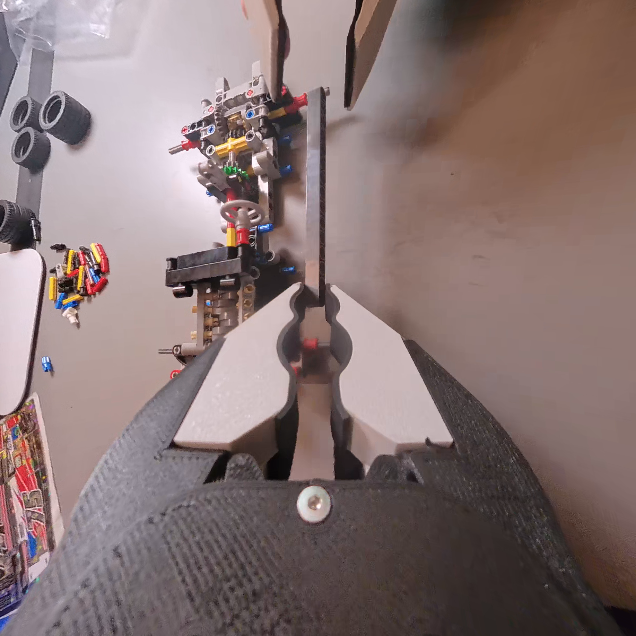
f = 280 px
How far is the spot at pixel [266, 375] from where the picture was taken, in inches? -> 3.2 in
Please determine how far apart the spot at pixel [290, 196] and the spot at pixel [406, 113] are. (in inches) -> 3.5 in
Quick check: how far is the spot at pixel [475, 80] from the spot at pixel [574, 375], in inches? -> 6.8 in
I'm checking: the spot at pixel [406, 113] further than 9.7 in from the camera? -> no
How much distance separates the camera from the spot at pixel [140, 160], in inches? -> 10.0 in
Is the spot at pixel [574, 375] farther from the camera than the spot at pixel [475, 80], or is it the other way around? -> the spot at pixel [475, 80]
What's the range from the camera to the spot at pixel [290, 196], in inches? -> 7.7 in
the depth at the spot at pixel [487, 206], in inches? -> 6.0 in
